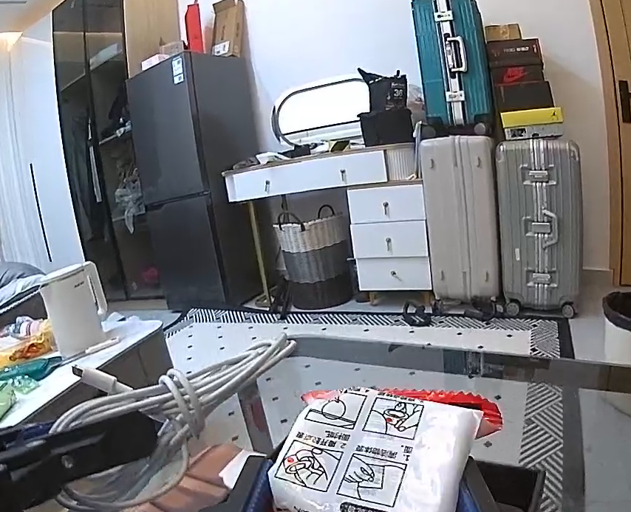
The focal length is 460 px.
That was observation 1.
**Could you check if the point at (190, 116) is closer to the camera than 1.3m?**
no

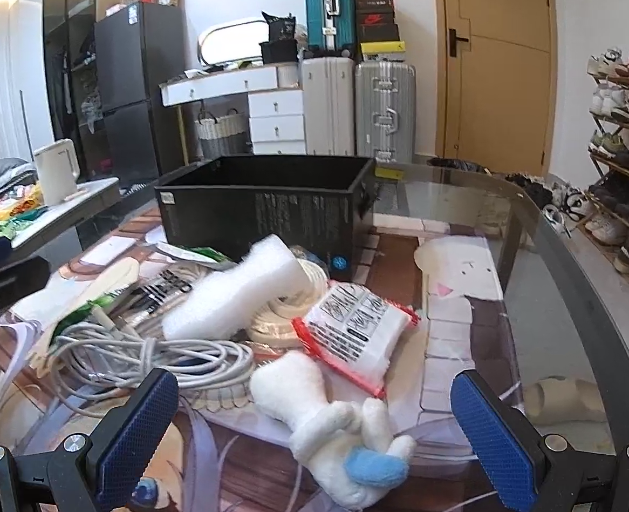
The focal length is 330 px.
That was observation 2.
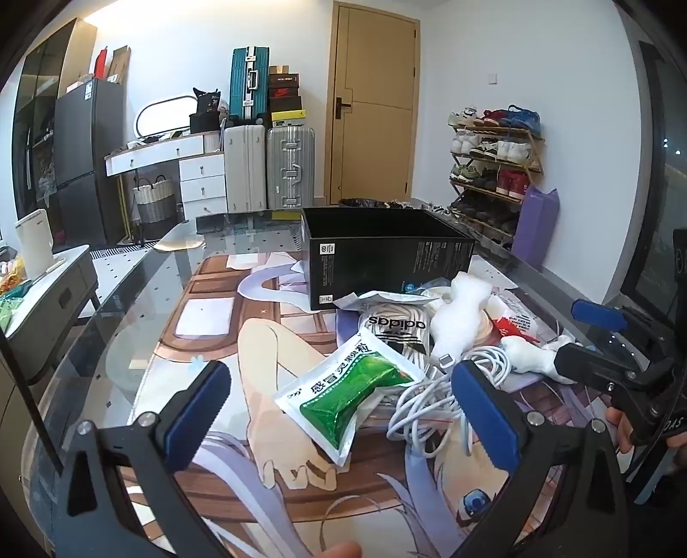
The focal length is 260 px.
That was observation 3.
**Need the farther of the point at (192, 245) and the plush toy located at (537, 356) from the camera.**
The point at (192, 245), by depth.

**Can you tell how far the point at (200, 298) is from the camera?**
The point at (200, 298) sits about 0.3m away.

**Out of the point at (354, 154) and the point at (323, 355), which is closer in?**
That's the point at (323, 355).

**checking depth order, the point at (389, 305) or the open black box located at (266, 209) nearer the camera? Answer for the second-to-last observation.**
The point at (389, 305) is closer to the camera.

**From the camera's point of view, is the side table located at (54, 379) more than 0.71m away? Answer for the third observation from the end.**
yes

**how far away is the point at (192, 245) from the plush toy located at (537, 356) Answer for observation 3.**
roughly 0.5m

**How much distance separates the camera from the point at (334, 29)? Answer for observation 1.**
It's about 2.3m away.

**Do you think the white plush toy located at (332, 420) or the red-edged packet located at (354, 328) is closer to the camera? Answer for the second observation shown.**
The white plush toy is closer to the camera.

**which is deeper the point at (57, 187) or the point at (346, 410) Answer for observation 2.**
The point at (57, 187) is further.

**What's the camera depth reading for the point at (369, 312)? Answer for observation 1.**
It's about 2.1m away.

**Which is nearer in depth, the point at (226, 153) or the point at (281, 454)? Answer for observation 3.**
The point at (281, 454), by the look of it.

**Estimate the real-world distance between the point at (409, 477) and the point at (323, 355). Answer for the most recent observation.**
My estimate is 0.1m.

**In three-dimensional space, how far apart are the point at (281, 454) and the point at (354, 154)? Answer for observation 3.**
Roughly 2.5m.

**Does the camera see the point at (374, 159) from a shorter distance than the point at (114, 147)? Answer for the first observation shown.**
yes

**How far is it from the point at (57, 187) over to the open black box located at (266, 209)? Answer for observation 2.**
Close to 1.1m.

